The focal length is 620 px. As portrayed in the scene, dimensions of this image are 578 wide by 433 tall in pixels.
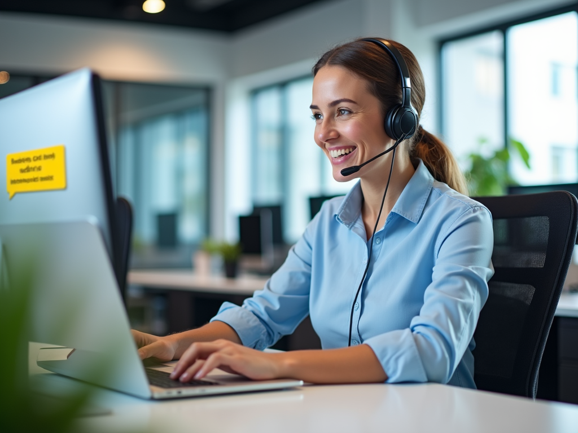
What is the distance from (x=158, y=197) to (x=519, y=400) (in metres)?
5.78

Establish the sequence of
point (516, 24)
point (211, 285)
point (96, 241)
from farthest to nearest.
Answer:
point (516, 24) → point (211, 285) → point (96, 241)

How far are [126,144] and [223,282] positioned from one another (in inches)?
122

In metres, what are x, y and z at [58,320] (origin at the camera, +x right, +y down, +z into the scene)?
(-0.11, 0.05, 0.31)

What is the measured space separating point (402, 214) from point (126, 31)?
5.32m

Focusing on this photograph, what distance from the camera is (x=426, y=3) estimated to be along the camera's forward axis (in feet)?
15.7

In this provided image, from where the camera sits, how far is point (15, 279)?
11.6 inches

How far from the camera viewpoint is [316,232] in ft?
4.71

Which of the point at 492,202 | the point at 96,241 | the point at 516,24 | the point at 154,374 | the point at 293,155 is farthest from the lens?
the point at 293,155

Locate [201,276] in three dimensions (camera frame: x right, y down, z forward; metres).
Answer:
(-0.58, 0.40, 4.15)

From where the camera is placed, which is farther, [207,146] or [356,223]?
[207,146]

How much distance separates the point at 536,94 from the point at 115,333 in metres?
4.34

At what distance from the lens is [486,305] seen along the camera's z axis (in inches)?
52.7

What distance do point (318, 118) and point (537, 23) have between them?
3.65m

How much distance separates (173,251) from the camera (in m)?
6.29

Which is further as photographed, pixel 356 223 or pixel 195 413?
pixel 356 223

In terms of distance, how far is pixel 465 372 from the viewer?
1.23 meters

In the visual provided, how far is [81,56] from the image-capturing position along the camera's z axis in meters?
5.79

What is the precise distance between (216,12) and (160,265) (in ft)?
8.62

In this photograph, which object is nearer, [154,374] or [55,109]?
[55,109]

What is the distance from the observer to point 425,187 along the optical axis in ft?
4.35

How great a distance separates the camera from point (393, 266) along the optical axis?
1238mm

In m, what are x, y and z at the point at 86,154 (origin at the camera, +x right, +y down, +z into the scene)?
(-0.23, -0.07, 0.71)
